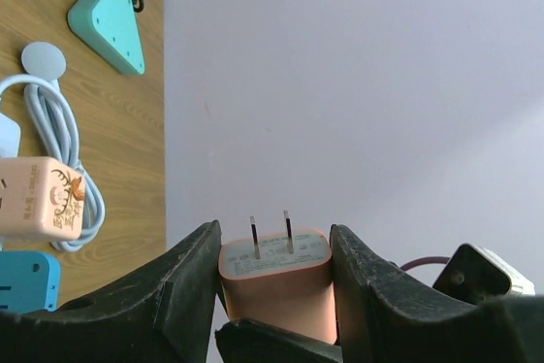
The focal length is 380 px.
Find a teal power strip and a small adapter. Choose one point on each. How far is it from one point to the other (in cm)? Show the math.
Teal power strip: at (101, 17), depth ≈ 45.6 cm
Small adapter: at (275, 275), depth ≈ 12.6 cm
Gap across the image ≈ 32.7 cm
Depth gap = 45.6 - 12.6 = 33.0 cm
Distance = sqrt(gap across the image^2 + depth gap^2) = sqrt(32.7^2 + 33.0^2) = 46.5 cm
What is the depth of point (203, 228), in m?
0.139
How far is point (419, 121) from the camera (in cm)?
75.5
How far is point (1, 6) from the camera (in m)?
0.342
